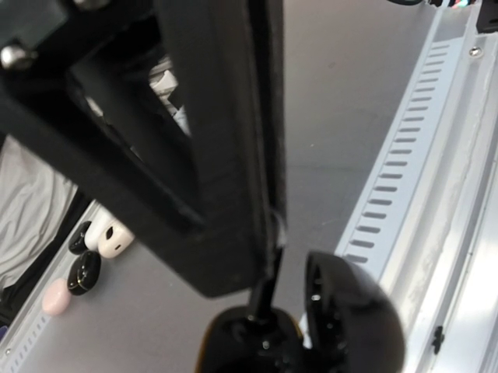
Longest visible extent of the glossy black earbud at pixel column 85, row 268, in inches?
About 2.0 in.
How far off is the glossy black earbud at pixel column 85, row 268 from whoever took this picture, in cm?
About 42.5 cm.
